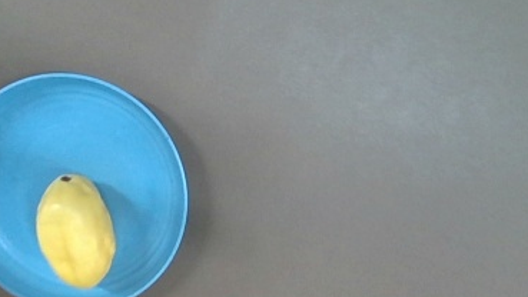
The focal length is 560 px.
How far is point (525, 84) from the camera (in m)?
0.414
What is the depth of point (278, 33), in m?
0.422
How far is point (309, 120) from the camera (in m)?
0.435
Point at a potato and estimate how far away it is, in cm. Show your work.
Pixel: (76, 233)
Opposite edges: (62, 175), (87, 287)
Apparent span = √((87 - 62)² + (287 - 175)²) = 115 px
Physical span ≈ 8.8 cm
Distance = focal length · physical span / apparent span = 560 · 8.8 / 115 = 42.9 cm
